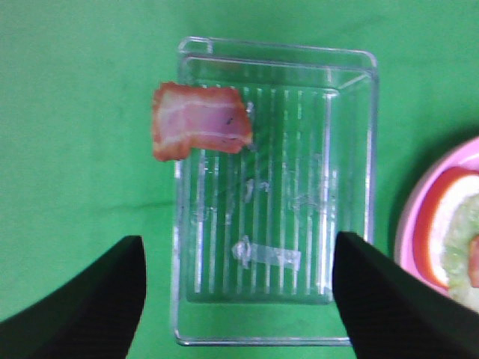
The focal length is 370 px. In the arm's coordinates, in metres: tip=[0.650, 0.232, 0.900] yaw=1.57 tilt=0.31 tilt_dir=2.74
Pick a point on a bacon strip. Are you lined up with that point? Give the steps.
Bacon strip: pixel (198, 117)
Going straight down, the gripper lands at: (206, 186)
Gap right in the image ≈ -0.007 m
Gap up in the image ≈ 0.053 m
Image right, in the arm's axes = (cos(yaw), sin(yaw)) = (cos(1.57), sin(1.57)) = (0.001, 1.000)
Image up, in the arm's axes = (-sin(yaw), cos(yaw)) = (-1.000, 0.001)
Move = gap right * image right + gap up * image up = -0.007 * (0.001, 1.000) + 0.053 * (-1.000, 0.001) = (-0.053, -0.007) m
Target = tip + move = (0.650, 0.232) + (-0.053, -0.007) = (0.597, 0.225) m
Distance to move = sqrt((-0.053)^2 + (-0.007)^2) = 0.053 m
Lined up (within 0.02 m)? 0.053 >= 0.02, so no
